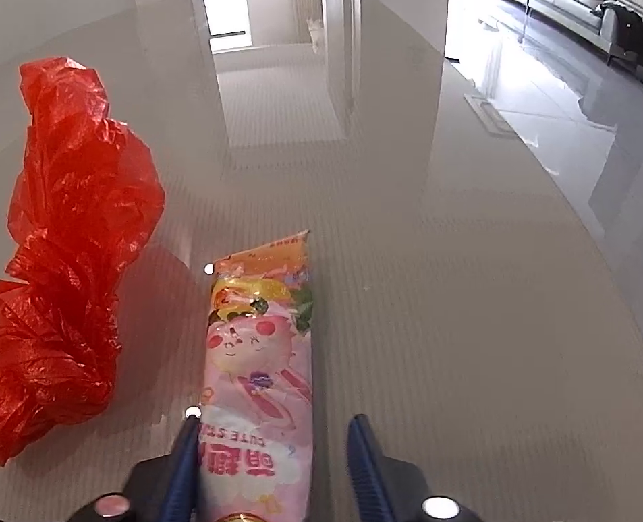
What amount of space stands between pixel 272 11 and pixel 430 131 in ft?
1.342

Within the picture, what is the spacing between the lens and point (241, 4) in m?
0.584

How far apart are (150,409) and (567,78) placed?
3446 mm

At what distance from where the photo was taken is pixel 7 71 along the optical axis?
0.568 meters

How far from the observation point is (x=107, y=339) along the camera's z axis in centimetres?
12.4

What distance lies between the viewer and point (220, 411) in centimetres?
10.4

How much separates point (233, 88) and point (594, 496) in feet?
1.134

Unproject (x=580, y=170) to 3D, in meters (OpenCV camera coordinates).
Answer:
(1.219, -0.473, 1.655)

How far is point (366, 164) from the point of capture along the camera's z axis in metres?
0.229

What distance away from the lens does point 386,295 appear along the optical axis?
6.51 inches

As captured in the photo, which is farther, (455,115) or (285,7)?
(285,7)

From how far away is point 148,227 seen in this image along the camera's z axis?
0.153 m

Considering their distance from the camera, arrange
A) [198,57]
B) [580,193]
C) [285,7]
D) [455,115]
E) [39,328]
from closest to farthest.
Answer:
[39,328], [455,115], [198,57], [285,7], [580,193]

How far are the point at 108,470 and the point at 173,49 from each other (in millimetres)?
457

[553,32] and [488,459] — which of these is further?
[553,32]

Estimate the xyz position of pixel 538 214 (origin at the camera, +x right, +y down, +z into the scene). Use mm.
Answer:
(117, -29, 203)

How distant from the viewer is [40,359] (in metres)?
0.103
